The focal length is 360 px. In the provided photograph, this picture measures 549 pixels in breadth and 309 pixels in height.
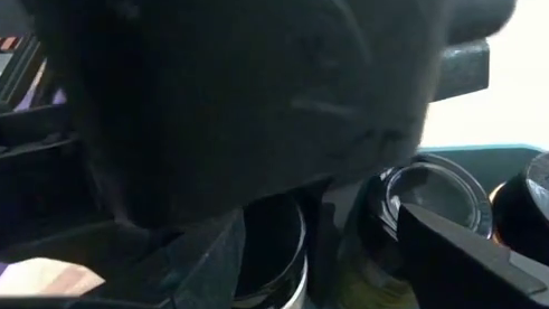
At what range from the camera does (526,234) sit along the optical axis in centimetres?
13.0

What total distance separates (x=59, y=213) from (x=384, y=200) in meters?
0.097

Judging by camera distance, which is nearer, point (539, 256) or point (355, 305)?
point (539, 256)

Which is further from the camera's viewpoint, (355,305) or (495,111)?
(495,111)

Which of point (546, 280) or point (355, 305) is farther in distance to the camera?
point (355, 305)

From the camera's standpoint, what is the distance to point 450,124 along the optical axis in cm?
26.2

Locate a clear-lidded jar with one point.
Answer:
(419,200)

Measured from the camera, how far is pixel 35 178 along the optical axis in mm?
77

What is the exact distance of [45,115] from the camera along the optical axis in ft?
0.255

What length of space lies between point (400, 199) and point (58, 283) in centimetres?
17.7

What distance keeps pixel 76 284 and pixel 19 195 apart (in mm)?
136

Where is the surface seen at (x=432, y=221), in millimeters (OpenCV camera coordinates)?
(40, 17, 90)

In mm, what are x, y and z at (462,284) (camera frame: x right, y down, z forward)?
(38, 27, 72)

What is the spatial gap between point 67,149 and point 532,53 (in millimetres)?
355

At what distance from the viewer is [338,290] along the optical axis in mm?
173

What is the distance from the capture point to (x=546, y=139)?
0.252 metres

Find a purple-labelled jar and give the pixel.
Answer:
(268,287)

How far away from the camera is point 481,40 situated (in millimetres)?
104

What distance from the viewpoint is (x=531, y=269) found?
0.209ft
